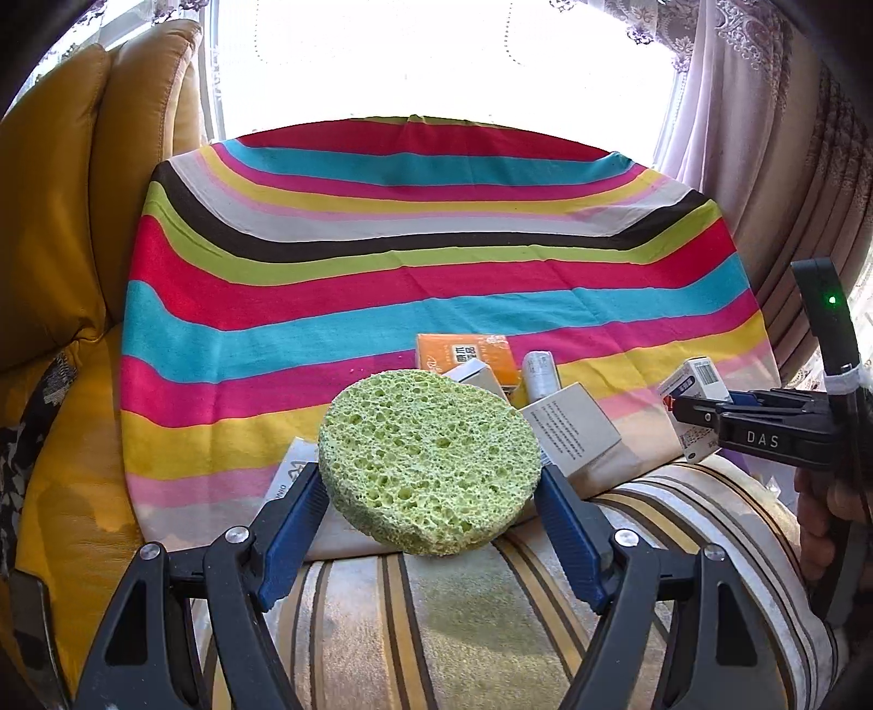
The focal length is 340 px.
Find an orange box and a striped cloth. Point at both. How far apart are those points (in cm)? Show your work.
Orange box: pixel (437, 351), depth ~ 24.8 cm
Striped cloth: pixel (295, 257), depth ~ 36.8 cm
Offset across the image ~ 21.2 cm
Depth offset = 36.8 - 24.8 = 12.0 cm
Total distance = sqrt(offset across the image**2 + depth offset**2) = sqrt(21.2**2 + 12.0**2) = 24.4 cm
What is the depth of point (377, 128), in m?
0.465
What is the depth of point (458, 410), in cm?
12.1
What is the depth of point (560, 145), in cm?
54.9
